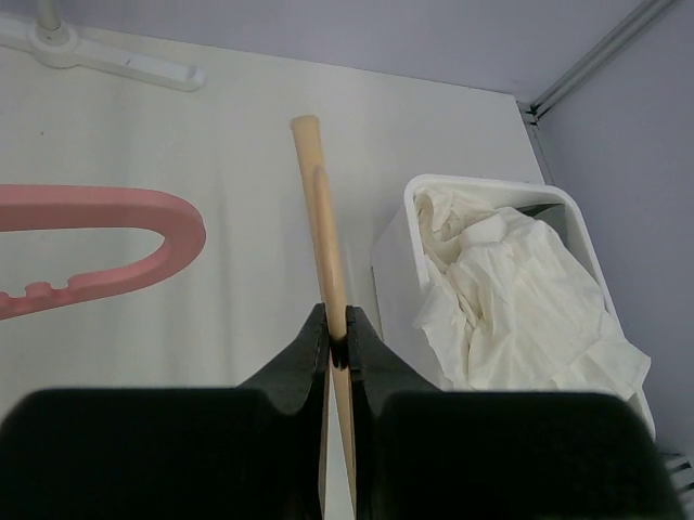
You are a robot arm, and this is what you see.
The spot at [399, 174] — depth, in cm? About 70.4 cm
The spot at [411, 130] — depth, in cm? About 75.2 cm
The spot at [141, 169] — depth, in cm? About 54.7 cm
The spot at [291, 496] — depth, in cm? About 5.8 cm
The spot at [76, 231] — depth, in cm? About 49.2 cm
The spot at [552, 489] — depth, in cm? About 3.0 cm
